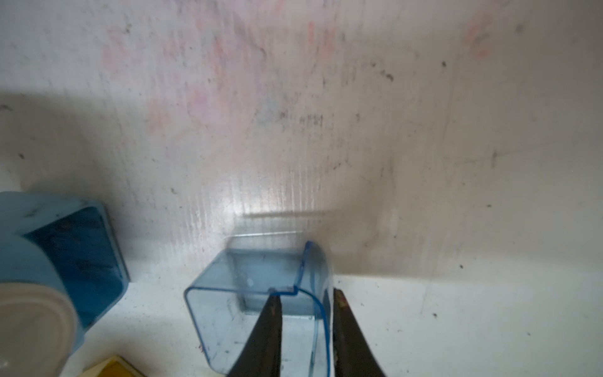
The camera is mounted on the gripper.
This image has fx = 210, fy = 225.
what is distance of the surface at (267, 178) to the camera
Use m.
0.093 meters
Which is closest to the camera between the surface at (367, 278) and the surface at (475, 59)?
the surface at (475, 59)
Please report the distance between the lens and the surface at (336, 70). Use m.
0.077 meters
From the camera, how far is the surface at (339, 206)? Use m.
0.095 meters
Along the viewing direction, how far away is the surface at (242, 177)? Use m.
0.093 meters
